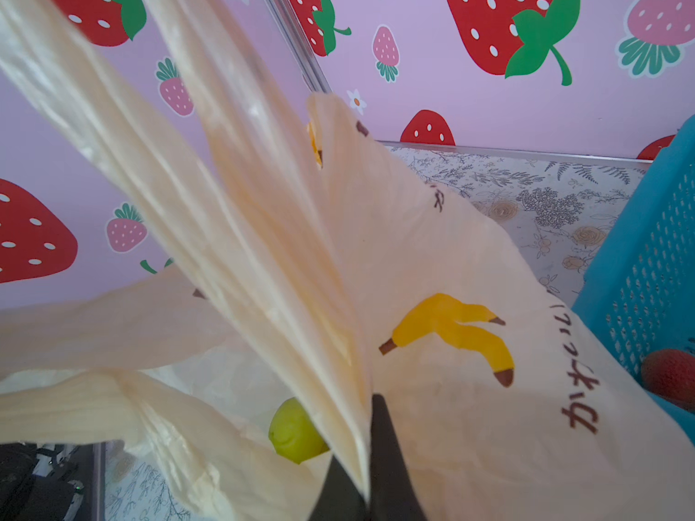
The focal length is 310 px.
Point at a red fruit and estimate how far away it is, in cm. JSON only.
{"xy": [19, 244], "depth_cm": 53.6}
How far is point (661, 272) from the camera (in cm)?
23.7
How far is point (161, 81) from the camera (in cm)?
60.3
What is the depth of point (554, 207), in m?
0.393
